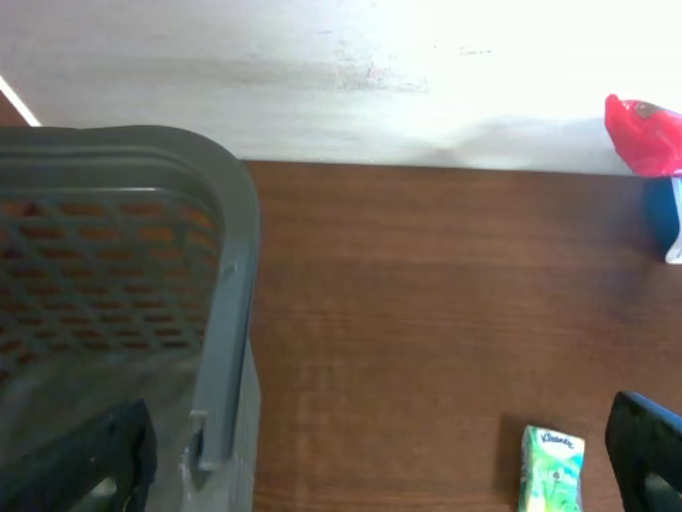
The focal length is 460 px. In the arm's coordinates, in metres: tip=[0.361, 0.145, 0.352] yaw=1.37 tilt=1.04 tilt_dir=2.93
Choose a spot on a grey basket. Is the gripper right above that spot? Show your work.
Grey basket: pixel (93, 222)
Going straight down, the gripper lands: below the picture
Error right in the picture ~ -0.173 m
Error up in the picture ~ 0.145 m
Picture right, in the arm's axes = (cos(yaw), sin(yaw)) = (cos(1.37), sin(1.37)) = (0.199, 0.980)
Picture up, in the arm's axes = (-sin(yaw), cos(yaw)) = (-0.980, 0.199)
Move = error right * picture right + error up * picture up = -0.173 * (0.199, 0.980) + 0.145 * (-0.980, 0.199) = (-0.177, -0.141) m
New position = tip + move = (0.361, 0.145) + (-0.177, -0.141) = (0.184, 0.004) m
Length of the move = sqrt((-0.177)**2 + (-0.141)**2) = 0.226 m
Lined up (within 0.02 m)? 0.226 >= 0.02, so no
